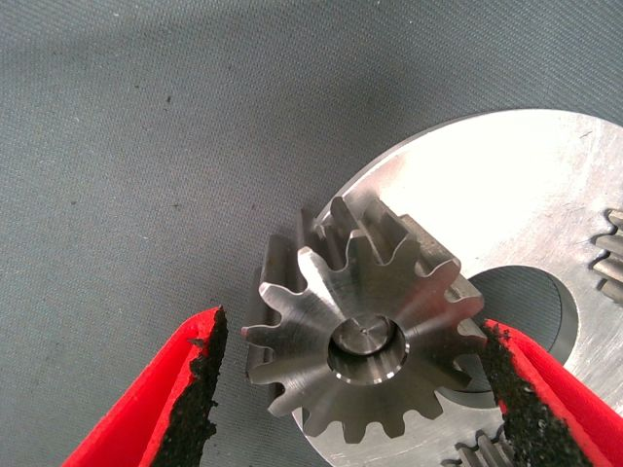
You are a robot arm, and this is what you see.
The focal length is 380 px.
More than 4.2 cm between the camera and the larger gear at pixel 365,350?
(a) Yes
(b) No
(a)
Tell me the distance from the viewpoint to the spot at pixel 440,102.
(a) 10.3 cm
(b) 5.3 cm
(a)
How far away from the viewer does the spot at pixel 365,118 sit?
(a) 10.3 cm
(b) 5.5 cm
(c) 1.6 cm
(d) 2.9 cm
(a)
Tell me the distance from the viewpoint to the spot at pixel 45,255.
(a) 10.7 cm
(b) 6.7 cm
(a)
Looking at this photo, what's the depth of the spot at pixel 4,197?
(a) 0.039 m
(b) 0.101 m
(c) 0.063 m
(b)
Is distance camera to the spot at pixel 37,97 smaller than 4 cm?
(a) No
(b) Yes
(a)
